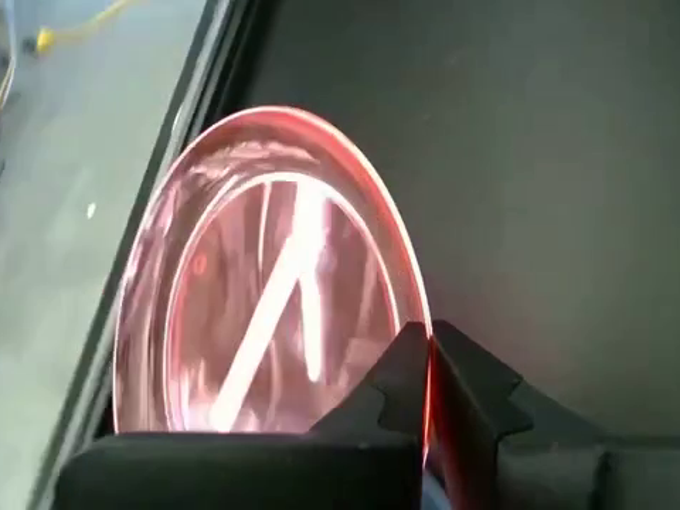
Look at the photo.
How much deeper does the surface at (427, 44) sit in the image than the surface at (567, 89)? (in centimeters) -> 5.3 centimetres
Camera distance of the surface at (155, 51)? (in centimeters) -> 190.2 centimetres
Which of these two is further from the camera: the surface at (63, 132), the surface at (441, 106)? -> the surface at (63, 132)
The surface at (567, 89) and the surface at (155, 51): distance? (in centimeters) -> 200.6 centimetres
Verify: the surface at (418, 344) has smaller depth from the camera than the surface at (58, 241). -> yep
